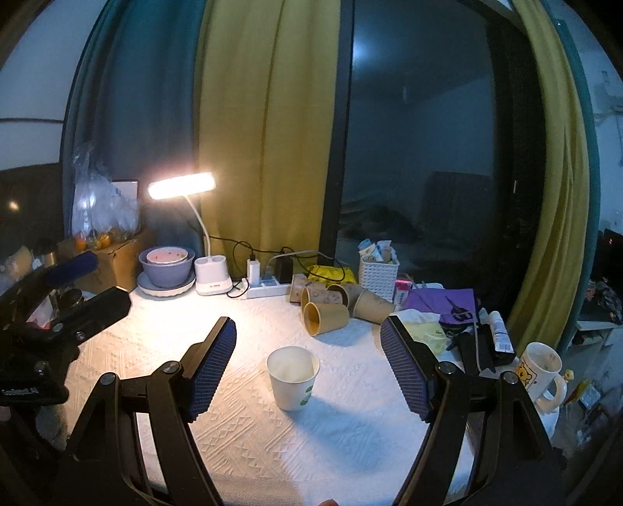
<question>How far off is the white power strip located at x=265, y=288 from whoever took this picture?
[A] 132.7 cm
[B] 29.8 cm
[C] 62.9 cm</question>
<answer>C</answer>
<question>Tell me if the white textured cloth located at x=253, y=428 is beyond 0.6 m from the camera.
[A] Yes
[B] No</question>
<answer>B</answer>
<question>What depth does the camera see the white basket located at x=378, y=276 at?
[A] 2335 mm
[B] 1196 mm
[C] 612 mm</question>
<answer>C</answer>
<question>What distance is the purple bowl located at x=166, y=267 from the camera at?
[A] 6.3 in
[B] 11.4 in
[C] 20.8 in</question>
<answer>C</answer>
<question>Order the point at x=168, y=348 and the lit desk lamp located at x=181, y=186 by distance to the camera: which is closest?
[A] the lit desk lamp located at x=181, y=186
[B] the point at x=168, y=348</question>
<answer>B</answer>
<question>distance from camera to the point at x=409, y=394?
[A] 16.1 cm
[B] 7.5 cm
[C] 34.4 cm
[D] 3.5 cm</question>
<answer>B</answer>
